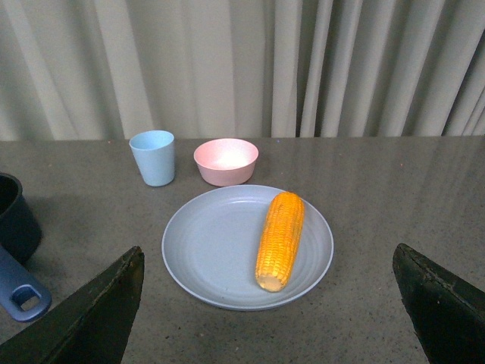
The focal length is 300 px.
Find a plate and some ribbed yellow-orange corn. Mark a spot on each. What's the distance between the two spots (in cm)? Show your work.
Plate: pixel (211, 236), depth ≈ 43.3 cm
Ribbed yellow-orange corn: pixel (285, 216), depth ≈ 39.8 cm
Difference in the image plane ≈ 10.7 cm
Depth difference = 43.3 - 39.8 = 3.5 cm
Distance = √(difference in the image plane² + depth difference²) = √(10.7² + 3.5²) = 11.3 cm
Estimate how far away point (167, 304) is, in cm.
34.8
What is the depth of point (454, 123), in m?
0.70
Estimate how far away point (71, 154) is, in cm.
65.9
